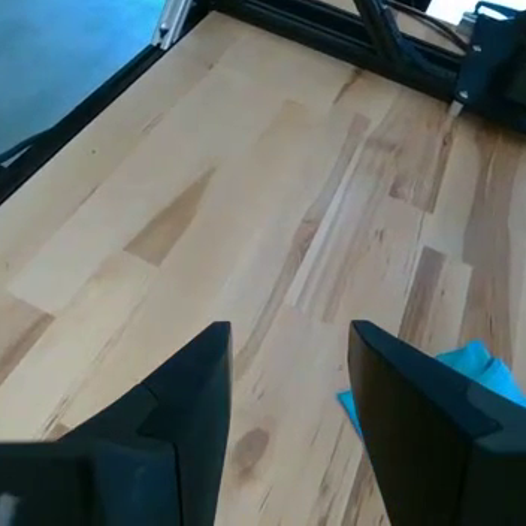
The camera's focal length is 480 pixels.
Input: L/R offset to the blue cloth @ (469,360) from the tips? (Unit: centimetres)
Output: Right: 14.2cm.
Input: Compute the distance along the gripper's forward axis from the finger tips to the blue cloth. (Unit: centimetres)
Output: 19.5cm.
Input: For pointing straight at the blue cloth, is the needed shift up or down in the camera frame?
Output: Down.
